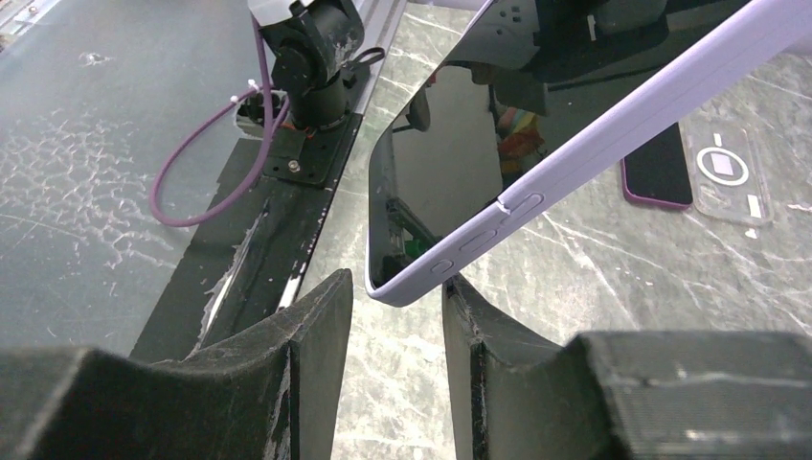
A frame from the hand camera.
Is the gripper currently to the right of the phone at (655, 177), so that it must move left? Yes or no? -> no
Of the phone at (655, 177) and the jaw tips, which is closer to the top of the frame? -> The phone at (655, 177) is nearer the top of the frame than the jaw tips.
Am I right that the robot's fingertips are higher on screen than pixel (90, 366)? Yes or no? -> Yes.
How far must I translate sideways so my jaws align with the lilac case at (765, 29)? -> 0.061 meters right.
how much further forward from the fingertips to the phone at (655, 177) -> The phone at (655, 177) is 0.252 meters ahead.
